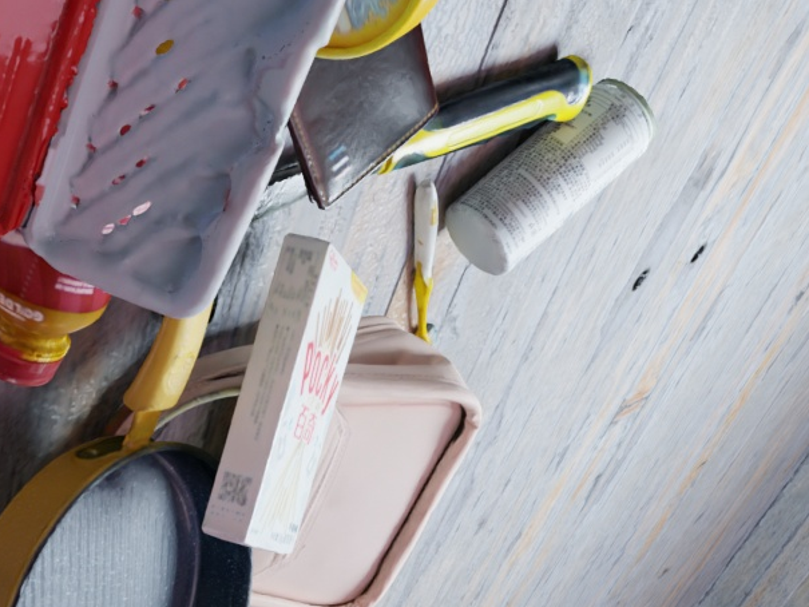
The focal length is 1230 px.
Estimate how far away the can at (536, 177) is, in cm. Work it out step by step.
Endpoints: (461, 253), (642, 96)
Real size ≈ 15.8 cm
Size in pixels = √((642 − 461)² + (253 − 96)²) = 240 px
Distance = focal length × real size / size in pixels = 1230 × 15.8 / 240 = 81.0 cm
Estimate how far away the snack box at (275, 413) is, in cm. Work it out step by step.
Endpoints: (327, 242), (242, 547)
Real size ≈ 16.5 cm
Size in pixels = √((327 − 242)² + (547 − 242)²) = 317 px
Distance = focal length × real size / size in pixels = 1230 × 16.5 / 317 = 64.0 cm
